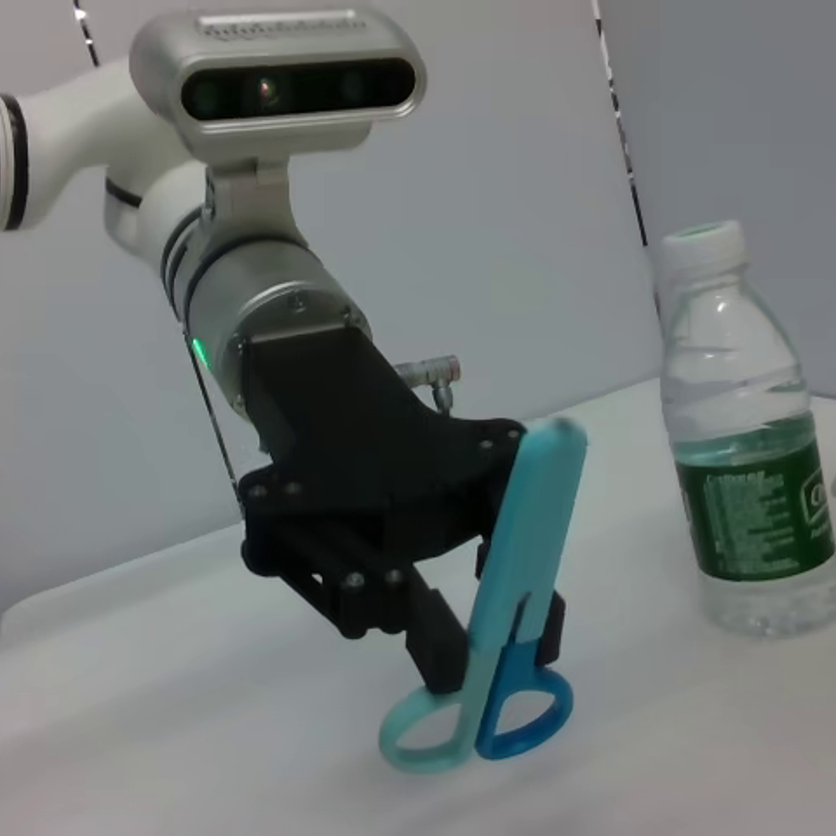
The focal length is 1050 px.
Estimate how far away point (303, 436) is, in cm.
30.1
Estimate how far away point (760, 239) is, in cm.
77.1
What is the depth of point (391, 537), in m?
0.281
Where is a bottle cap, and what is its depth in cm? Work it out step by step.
Location: (711, 251)
Opposite edges: (699, 226), (709, 277)
Size in pixels = sqrt((709 - 699)^2 + (277 - 226)^2) = 52 px
Physical size ≈ 2.1 cm
Distance = focal length * physical size / size in pixels = 1050 * 2.1 / 52 = 42.4 cm
